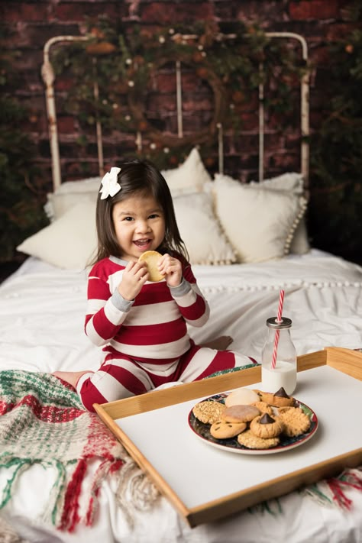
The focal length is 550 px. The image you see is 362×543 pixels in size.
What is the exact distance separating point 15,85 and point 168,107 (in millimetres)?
884

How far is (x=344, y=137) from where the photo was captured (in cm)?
341

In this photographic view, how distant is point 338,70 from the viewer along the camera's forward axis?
11.0 feet

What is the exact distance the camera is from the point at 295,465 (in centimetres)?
95

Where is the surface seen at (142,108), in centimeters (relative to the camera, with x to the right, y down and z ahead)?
(-23, -95, 324)

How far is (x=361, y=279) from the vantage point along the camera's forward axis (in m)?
2.34

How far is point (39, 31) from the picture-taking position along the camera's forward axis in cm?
313

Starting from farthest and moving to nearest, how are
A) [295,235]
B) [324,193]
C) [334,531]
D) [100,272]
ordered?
[324,193] > [295,235] > [100,272] > [334,531]

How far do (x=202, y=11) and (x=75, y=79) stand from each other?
83cm

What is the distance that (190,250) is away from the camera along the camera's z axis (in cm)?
260

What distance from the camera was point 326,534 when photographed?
0.92 metres

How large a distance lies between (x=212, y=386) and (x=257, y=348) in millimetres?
538

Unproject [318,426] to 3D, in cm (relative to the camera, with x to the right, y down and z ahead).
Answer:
(27, 30, 107)

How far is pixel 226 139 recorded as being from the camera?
334 cm

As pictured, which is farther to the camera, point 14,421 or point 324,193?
point 324,193

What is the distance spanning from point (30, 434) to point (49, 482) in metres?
0.21

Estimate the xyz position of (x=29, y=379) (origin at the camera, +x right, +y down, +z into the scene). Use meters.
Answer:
(-0.39, 0.28, 1.43)

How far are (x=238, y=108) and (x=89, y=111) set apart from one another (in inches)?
34.6

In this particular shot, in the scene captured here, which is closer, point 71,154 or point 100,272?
point 100,272

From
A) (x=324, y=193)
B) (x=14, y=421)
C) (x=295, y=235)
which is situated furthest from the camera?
(x=324, y=193)

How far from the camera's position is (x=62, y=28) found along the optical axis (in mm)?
3135

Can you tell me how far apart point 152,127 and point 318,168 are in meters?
1.07
